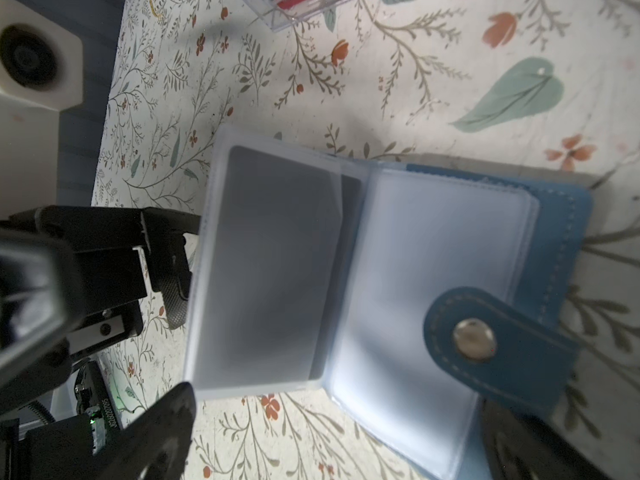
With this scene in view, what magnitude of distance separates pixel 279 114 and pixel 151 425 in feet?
0.520

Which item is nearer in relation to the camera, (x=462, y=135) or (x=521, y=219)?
(x=521, y=219)

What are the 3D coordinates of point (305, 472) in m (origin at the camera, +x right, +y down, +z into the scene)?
(-0.007, 0.111, 0.150)

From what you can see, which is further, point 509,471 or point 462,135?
point 462,135

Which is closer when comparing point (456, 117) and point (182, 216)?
point (456, 117)

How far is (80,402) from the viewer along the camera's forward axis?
0.392 m

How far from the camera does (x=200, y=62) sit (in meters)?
0.259

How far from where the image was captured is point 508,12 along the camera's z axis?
9.7 cm

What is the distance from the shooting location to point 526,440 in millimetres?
71

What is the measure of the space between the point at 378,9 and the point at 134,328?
203 mm

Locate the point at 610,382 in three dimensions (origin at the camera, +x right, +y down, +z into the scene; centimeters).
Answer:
(8.1, 3.7, 7.6)

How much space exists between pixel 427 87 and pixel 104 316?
191 millimetres

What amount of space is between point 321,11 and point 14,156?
0.159 m

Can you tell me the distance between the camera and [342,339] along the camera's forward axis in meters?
0.126

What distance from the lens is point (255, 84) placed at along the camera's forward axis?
200 millimetres

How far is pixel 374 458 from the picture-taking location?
0.124m

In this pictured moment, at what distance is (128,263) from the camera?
0.545ft

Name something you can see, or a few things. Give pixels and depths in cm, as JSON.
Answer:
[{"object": "empty sleeve", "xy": [409, 274], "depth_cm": 10.7}]
